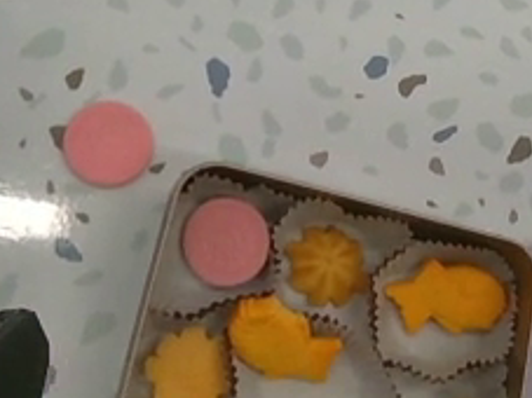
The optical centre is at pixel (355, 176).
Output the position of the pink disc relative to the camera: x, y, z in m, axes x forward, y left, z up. [0.449, 0.064, -0.029]
